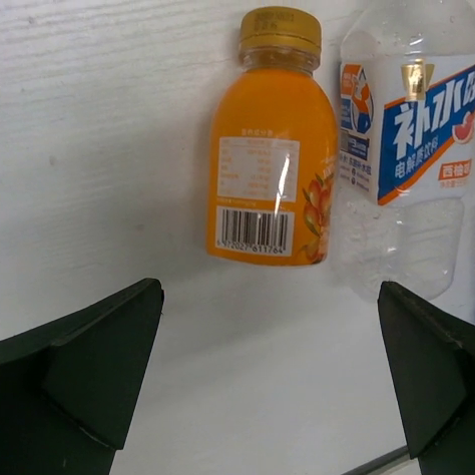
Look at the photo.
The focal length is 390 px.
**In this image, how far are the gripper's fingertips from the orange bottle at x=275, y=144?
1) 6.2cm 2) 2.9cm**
1) 6.2cm

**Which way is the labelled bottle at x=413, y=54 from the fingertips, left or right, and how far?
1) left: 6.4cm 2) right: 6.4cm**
2) right: 6.4cm

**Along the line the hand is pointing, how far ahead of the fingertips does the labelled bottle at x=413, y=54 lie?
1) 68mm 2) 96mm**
2) 96mm

